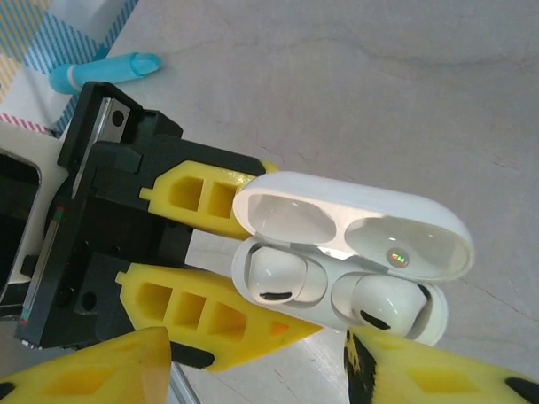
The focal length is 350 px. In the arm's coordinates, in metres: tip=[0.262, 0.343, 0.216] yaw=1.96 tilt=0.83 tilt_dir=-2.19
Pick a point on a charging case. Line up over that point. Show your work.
Charging case: at (358, 230)
Where the gripper would land: (274, 340)
Offset right in the image ≈ 0.029 m
Offset up in the image ≈ 0.029 m
Image right, in the arm's axes = (cos(yaw), sin(yaw)) = (cos(1.96), sin(1.96)) = (-0.379, 0.925)
Image up, in the arm's axes = (-sin(yaw), cos(yaw)) = (-0.925, -0.379)
Move = offset right × image right + offset up × image up = 0.029 × (-0.379, 0.925) + 0.029 × (-0.925, -0.379) = (-0.038, 0.016) m
Target = tip + move = (0.262, 0.343) + (-0.038, 0.016) = (0.224, 0.359) m
Distance to move = √((-0.038)² + 0.016²) = 0.041 m
Already lined up (within 0.02 m)? 0.041 ≥ 0.02, so no
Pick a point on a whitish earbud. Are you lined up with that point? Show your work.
Whitish earbud: at (282, 276)
Where the gripper would land: (274, 340)
Offset right in the image ≈ 0.009 m
Offset up in the image ≈ 0.018 m
Image right, in the arm's axes = (cos(yaw), sin(yaw)) = (cos(1.96), sin(1.96)) = (-0.379, 0.925)
Image up, in the arm's axes = (-sin(yaw), cos(yaw)) = (-0.925, -0.379)
Move = offset right × image right + offset up × image up = 0.009 × (-0.379, 0.925) + 0.018 × (-0.925, -0.379) = (-0.020, 0.002) m
Target = tip + move = (0.262, 0.343) + (-0.020, 0.002) = (0.242, 0.345) m
Distance to move = √((-0.020)² + 0.002²) = 0.02010 m
Lined up (within 0.02 m)? 0.02010 ≥ 0.02, so no
